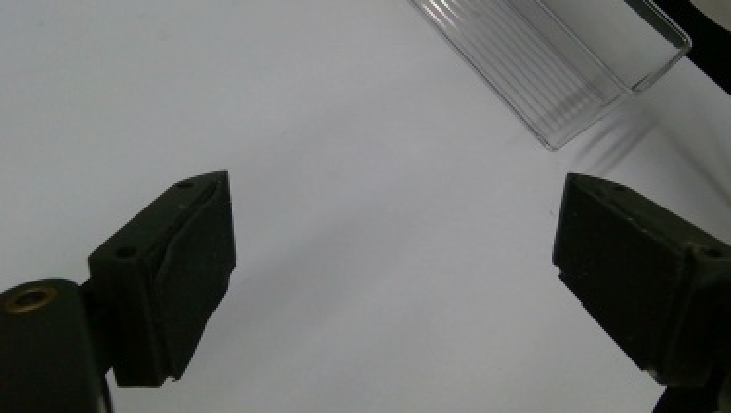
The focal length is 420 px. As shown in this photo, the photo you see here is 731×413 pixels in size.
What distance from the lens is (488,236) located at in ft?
0.874

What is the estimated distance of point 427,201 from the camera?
264 millimetres

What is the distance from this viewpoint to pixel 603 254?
8.6cm

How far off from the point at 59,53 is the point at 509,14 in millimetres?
334

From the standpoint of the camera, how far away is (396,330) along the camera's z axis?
0.227 metres

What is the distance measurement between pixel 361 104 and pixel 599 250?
21.4 cm

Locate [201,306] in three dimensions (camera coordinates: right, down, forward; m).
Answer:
(-0.033, 0.020, 0.086)

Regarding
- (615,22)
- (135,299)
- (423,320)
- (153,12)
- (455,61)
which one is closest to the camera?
(135,299)

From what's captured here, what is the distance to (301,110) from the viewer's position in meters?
0.265

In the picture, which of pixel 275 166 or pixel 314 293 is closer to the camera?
pixel 314 293

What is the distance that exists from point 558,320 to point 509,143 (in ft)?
0.410

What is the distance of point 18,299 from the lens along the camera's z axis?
0.065 meters

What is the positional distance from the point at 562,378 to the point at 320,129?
8.04 inches

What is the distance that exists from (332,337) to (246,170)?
10.3 centimetres

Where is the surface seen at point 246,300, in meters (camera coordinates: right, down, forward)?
(-0.059, 0.047, 0.211)

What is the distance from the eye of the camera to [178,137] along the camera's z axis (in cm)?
23.5

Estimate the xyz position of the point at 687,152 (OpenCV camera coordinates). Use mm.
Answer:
(276, -46, 358)

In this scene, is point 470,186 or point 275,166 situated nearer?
point 275,166

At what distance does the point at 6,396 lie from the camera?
0.049 metres

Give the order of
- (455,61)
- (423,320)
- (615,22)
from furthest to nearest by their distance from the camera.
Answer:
(615,22) → (455,61) → (423,320)

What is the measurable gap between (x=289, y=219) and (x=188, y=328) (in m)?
0.156

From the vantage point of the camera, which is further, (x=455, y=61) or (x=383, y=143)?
(x=455, y=61)

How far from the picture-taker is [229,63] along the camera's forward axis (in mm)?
264
